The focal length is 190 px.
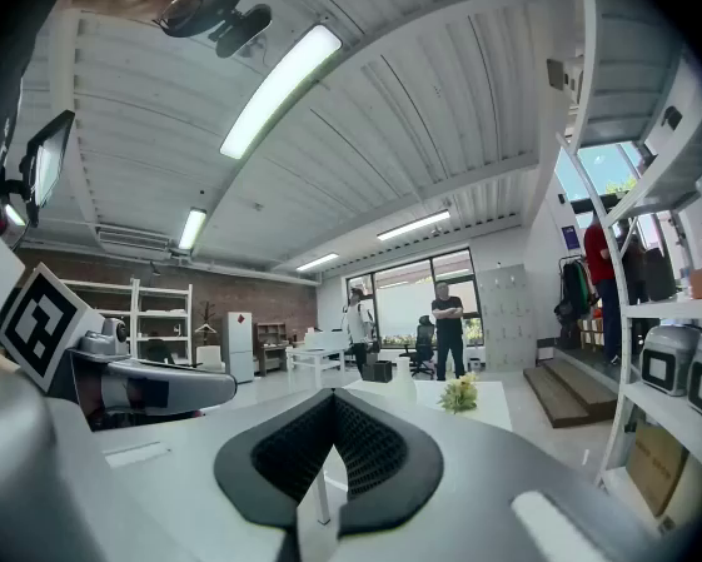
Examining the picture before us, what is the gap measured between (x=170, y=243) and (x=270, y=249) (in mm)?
2081

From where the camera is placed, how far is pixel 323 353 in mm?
2382

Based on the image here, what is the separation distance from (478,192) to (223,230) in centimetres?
425.9

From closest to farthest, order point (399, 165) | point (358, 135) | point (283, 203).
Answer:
point (358, 135) < point (399, 165) < point (283, 203)

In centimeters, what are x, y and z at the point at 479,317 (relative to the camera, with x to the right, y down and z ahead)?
(278.6, 73.8, 364.8)

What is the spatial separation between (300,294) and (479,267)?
4750 mm

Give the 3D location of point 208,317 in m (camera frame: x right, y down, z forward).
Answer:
(-2.824, 0.689, 3.123)

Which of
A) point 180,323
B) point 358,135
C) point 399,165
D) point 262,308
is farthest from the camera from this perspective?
point 262,308

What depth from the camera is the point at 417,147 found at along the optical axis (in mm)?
1811

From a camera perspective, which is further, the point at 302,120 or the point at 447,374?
the point at 447,374

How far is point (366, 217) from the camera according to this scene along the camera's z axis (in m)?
3.00

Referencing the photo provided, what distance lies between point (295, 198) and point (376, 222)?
1257mm

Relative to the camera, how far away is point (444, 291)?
8.515 feet

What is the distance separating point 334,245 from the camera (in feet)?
13.93

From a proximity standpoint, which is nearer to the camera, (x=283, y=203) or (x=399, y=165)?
(x=399, y=165)

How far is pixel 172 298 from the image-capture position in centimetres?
285.9

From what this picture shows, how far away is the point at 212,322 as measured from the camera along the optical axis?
11.238 ft

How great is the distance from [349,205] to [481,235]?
2894 millimetres

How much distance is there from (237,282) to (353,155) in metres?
3.81

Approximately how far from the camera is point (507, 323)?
2745 millimetres

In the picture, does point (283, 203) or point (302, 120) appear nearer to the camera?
point (302, 120)

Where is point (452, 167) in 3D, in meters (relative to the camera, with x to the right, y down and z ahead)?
(1.292, -1.448, 2.098)

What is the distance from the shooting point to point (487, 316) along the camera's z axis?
2989mm
